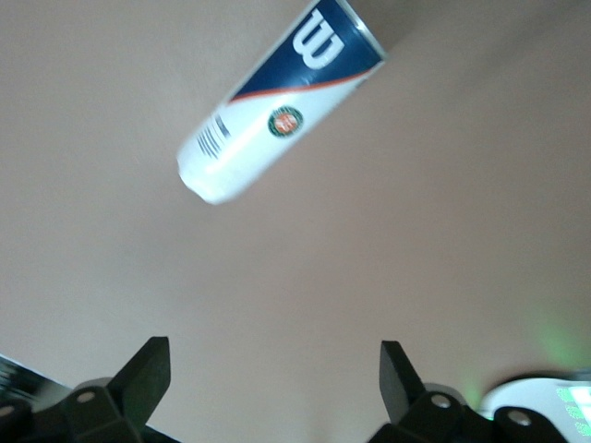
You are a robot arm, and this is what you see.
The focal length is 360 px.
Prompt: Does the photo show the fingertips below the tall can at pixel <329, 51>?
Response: yes

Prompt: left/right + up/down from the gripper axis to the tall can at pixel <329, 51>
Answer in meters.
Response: 0.033 meters right, 0.181 meters up

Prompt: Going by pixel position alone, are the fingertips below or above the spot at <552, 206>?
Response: below

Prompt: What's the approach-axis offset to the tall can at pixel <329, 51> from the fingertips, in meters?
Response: 0.115 meters

